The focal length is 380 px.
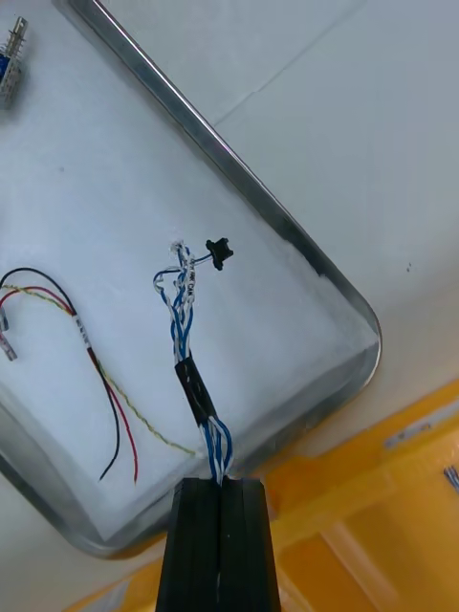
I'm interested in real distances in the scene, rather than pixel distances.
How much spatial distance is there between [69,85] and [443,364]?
29.2cm

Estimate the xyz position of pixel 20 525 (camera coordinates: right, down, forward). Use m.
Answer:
(-0.165, 0.180, 0.306)

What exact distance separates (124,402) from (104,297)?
0.246 ft

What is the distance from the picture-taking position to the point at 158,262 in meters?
0.244

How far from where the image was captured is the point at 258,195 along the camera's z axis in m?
0.208

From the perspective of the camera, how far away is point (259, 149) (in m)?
0.229

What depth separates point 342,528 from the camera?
263 millimetres

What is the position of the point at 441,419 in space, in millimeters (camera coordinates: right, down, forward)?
(120, 62, 203)

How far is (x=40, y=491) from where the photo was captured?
0.863ft

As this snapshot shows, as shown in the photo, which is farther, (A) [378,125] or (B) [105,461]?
(B) [105,461]

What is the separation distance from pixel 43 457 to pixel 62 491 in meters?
0.029

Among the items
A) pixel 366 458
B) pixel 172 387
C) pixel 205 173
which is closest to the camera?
pixel 366 458

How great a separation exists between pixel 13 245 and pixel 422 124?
26.8cm

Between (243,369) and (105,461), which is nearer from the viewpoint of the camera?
(243,369)

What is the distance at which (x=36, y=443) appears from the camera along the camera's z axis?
0.280 metres

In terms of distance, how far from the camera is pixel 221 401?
0.255 metres

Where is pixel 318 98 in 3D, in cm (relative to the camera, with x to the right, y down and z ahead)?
(5.7, -12.2, 21.9)

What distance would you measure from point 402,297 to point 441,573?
0.642 feet

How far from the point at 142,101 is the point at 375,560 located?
34.5 cm

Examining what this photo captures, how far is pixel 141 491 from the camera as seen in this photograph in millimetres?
276

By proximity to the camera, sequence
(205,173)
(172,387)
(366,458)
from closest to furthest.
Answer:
(366,458), (205,173), (172,387)

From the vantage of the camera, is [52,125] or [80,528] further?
[80,528]

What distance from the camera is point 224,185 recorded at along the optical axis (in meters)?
0.231
